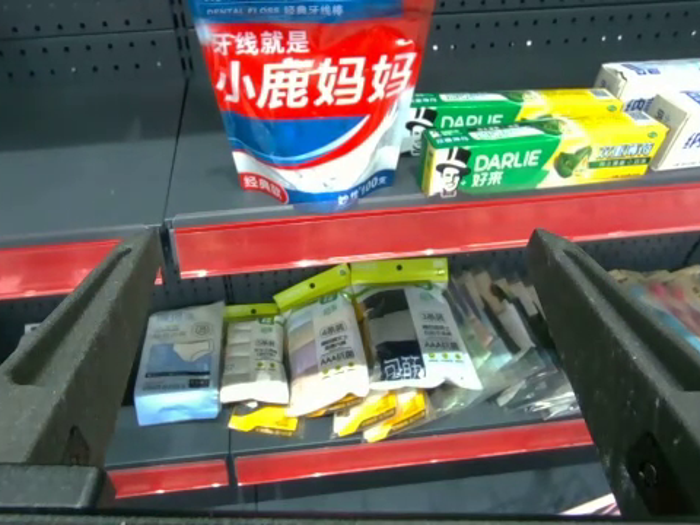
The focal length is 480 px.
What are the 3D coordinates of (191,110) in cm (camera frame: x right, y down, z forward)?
(-17.3, -16.8, 50.1)

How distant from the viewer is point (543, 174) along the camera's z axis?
0.395 metres

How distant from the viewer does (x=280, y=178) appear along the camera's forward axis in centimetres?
37.3

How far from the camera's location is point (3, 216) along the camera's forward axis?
0.367m

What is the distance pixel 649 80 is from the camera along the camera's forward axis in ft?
1.413

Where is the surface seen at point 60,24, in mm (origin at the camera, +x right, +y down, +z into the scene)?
(-333, -275, 506)

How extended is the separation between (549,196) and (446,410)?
0.604m

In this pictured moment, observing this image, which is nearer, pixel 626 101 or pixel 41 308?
pixel 626 101

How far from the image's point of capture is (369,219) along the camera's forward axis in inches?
15.68

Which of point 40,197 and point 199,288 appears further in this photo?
point 199,288

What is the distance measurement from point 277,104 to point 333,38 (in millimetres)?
57

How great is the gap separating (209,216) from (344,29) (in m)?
0.177

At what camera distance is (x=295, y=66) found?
30.9 centimetres

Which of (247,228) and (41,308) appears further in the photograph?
(41,308)

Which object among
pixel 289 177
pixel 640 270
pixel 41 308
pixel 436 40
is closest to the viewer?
pixel 289 177

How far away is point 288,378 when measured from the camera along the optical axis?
807mm

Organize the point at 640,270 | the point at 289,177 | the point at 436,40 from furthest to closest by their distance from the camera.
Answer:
the point at 640,270
the point at 436,40
the point at 289,177

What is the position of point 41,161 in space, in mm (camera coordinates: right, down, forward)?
(-295, -97, 421)

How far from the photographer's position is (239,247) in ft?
1.291

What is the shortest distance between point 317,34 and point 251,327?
0.609 meters

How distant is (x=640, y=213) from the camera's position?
0.428 meters

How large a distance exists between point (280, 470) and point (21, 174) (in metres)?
0.627

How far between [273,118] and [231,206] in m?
0.090
